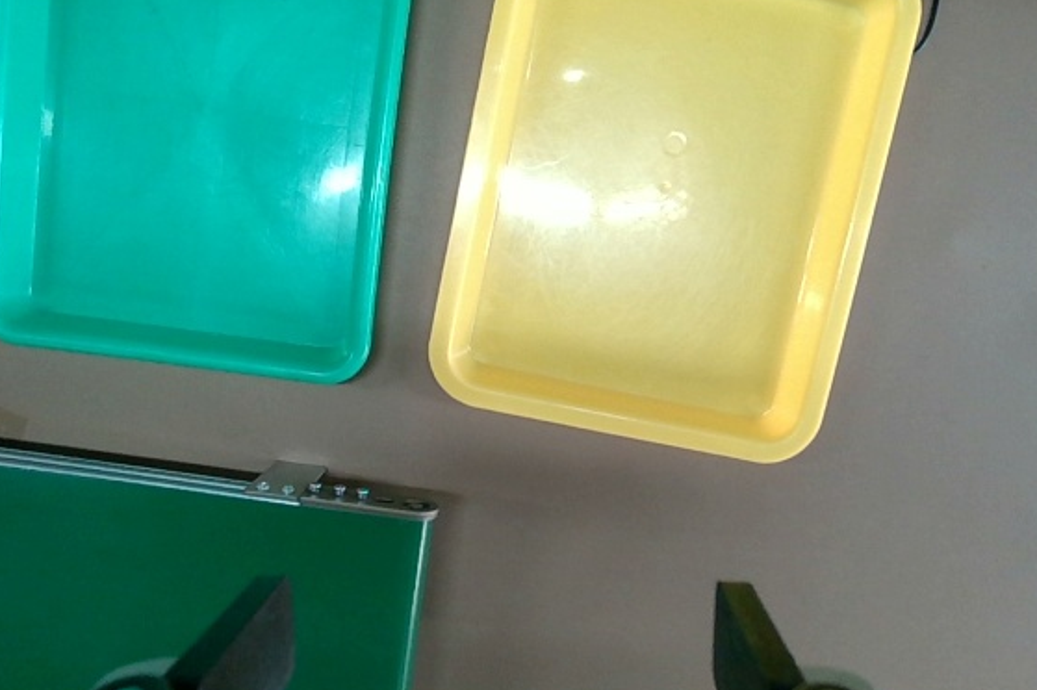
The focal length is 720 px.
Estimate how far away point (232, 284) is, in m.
0.482
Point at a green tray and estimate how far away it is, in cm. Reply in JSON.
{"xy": [195, 43], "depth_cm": 46.5}
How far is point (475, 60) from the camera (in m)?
0.472
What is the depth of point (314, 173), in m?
0.476
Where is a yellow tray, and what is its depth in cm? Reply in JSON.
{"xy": [694, 71], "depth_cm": 47.7}
